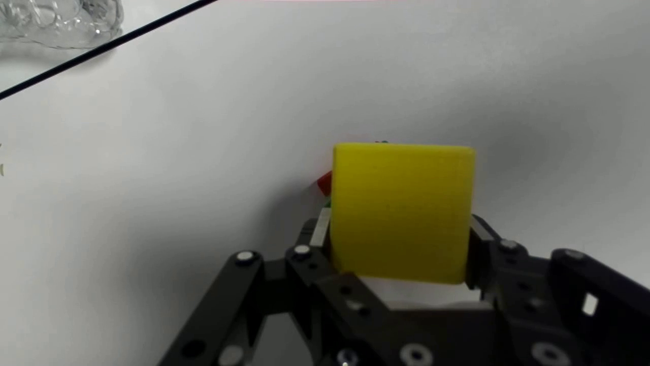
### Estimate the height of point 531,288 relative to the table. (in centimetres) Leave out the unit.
18.3

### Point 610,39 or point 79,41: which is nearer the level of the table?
point 610,39

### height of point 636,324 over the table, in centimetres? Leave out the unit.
18.1

